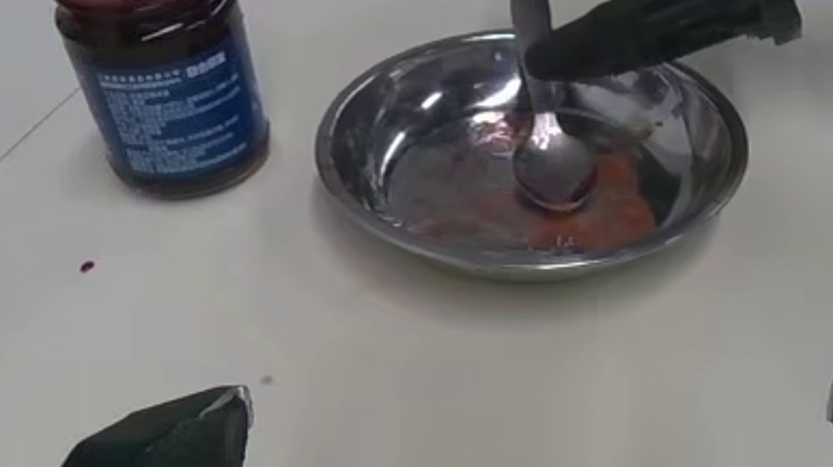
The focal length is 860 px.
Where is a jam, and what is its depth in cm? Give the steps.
Pixel: (151, 24)
Opposite edges: (77, 72), (244, 33)
Apparent size = sqrt((244 - 77)^2 + (72 - 33)^2) = 171 px
Physical size ≈ 5.3 cm
Distance from the camera = focal length * physical size / apparent size = 860 * 5.3 / 171 = 26.7 cm
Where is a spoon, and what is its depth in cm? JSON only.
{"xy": [552, 164], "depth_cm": 29.6}
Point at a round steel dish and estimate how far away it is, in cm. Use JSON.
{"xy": [418, 138], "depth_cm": 30.7}
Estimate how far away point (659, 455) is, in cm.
21.4
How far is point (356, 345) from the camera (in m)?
0.24
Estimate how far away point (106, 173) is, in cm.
30.9
